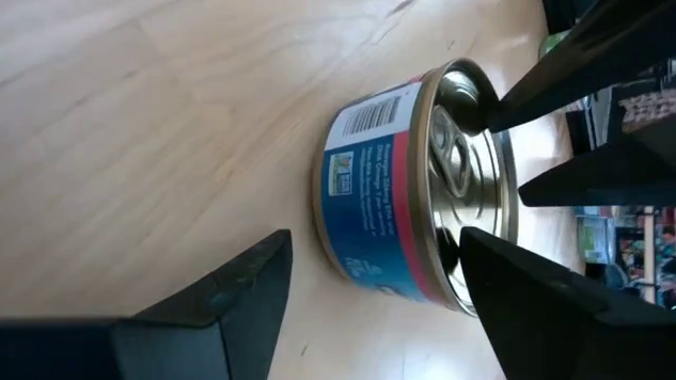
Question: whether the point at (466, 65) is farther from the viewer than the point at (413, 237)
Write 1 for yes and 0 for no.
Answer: 1

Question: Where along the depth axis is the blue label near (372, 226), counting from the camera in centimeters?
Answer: 10.5 cm.

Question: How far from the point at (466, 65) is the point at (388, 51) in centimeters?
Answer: 5.2 cm.

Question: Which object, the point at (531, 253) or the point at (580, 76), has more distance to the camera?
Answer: The point at (580, 76).

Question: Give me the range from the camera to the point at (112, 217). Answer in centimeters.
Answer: 8.1 cm.

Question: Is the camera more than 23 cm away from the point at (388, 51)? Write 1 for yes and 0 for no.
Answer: 0

